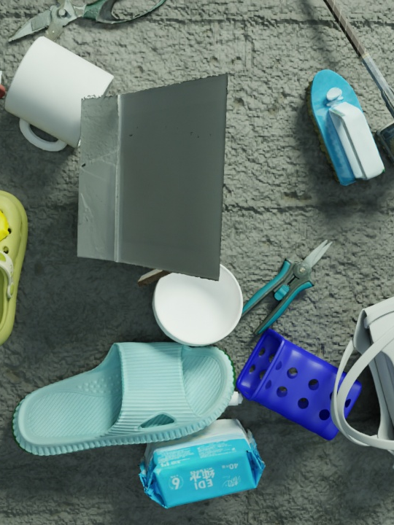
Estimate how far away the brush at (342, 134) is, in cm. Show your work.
Opposite edges: (320, 70), (364, 179)
Physical size across the view ≈ 13.9 cm
Size in pixels = √((364 - 320)² + (179 - 70)²) = 118 px
Focal length ≈ 670 px
Depth = focal length × physical size / size in pixels = 670 × 13.9 / 118 = 78.9 cm
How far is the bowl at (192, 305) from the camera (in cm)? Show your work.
Opposite edges: (152, 304), (243, 304)
Physical size across the view ≈ 10.9 cm
Size in pixels = 243 - 152 = 91 px
Depth = focal length × physical size / size in pixels = 670 × 10.9 / 91 = 80.3 cm
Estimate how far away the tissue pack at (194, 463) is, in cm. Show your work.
Opposite edges: (141, 484), (256, 444)
Physical size across the view ≈ 14.4 cm
Size in pixels = √((256 - 141)² + (484 - 444)²) = 122 px
Depth = focal length × physical size / size in pixels = 670 × 14.4 / 122 = 79.1 cm
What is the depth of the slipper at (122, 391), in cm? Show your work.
Opposite edges: (14, 409), (233, 381)
Physical size across the view ≈ 25.9 cm
Size in pixels = √((233 - 14)² + (409 - 381)²) = 221 px
Depth = focal length × physical size / size in pixels = 670 × 25.9 / 221 = 78.5 cm
